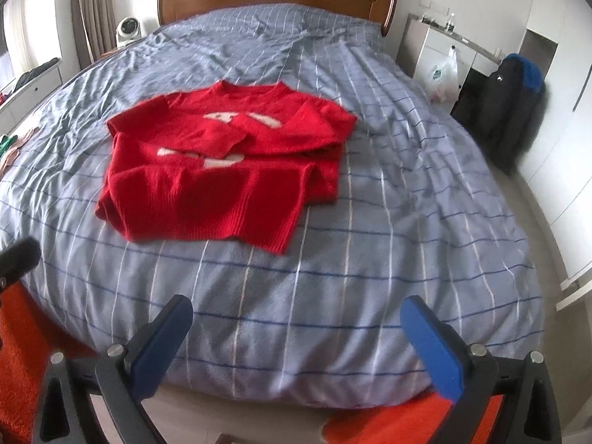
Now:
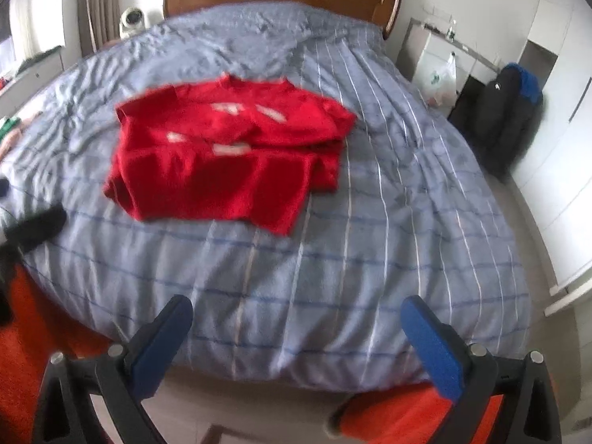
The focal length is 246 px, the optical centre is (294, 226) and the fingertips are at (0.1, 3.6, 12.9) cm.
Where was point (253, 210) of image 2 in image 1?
[246, 227]
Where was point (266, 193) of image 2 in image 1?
[259, 208]
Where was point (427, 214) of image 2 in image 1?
[434, 221]
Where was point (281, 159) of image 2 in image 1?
[275, 169]
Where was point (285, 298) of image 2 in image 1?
[283, 320]
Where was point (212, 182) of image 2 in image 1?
[203, 198]
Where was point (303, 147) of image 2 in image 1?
[299, 155]
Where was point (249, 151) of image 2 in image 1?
[241, 162]
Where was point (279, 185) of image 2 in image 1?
[274, 199]
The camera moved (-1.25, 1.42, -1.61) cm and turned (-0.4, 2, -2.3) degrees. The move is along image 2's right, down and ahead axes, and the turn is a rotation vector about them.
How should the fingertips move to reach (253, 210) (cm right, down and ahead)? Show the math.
In image 1: (246, 227)
Lens distortion: small
Without the rotation = (246, 227) rotated by (0.4, -2, 2.3) degrees = (237, 223)
Shift in x = 237 - 253 = -16 px
Pixels from centre = 237 - 294 = -57 px
Depth = (focal length × move right - pixels from centre × move ahead) / shift = (246 × (-1.25) - (-57) × (-1.61)) / (-16) = (-307.5 - 91.77) / (-16) = -399.27 / (-16) = 25.0 cm
Right of the camera = (x - centre x) × depth / focal length = (253 - 294) × 25.0 / 246 = -4.2 cm
Down from the camera = (y - centre y) × depth / focal length = (210 - 226) × 25.0 / 246 = -1.6 cm
From the fingertips = (right, down, depth) - fingertips = (-4.2, -1.6, 25.0) - (0.1, 3.6, 12.9) = (-4.3, -5.2, 12.1) cm
Between the fingers? no
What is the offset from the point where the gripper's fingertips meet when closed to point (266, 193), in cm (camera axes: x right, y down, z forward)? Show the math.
In image 1: (259, 208)
Lens distortion: small
Without the rotation = (259, 208) rotated by (0.4, -2, 2.3) degrees = (251, 205)
Shift in x = 251 - 266 = -15 px
Pixels from centre = 251 - 294 = -43 px
Depth = (focal length × move right - pixels from centre × move ahead) / shift = (246 × (-1.25) - (-43) × (-1.61)) / (-15) = (-307.5 - 69.23) / (-15) = -376.73 / (-15) = 25.1 cm
Right of the camera = (x - centre x) × depth / focal length = (266 - 294) × 25.1 / 246 = -2.9 cm
Down from the camera = (y - centre y) × depth / focal length = (193 - 226) × 25.1 / 246 = -3.4 cm
From the fingertips = (right, down, depth) - fingertips = (-2.9, -3.4, 25.1) - (0.1, 3.6, 12.9) = (-3.0, -7.0, 12.2) cm
Between the fingers? no
